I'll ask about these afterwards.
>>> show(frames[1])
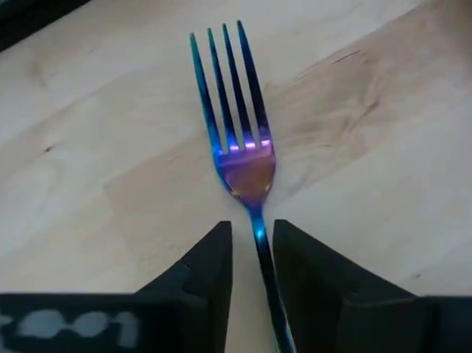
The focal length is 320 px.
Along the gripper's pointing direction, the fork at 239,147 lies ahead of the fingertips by 2.6 centimetres.
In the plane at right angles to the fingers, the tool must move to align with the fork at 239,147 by 0.5 centimetres left and 2.4 centimetres up.
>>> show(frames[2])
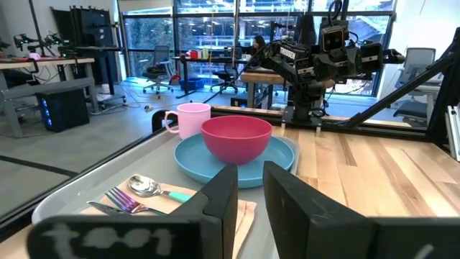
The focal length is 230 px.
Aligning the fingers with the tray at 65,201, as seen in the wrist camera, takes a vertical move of 17.3 centimetres down.
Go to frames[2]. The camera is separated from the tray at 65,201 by 36.4 centimetres.
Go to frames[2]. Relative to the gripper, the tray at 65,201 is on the left.
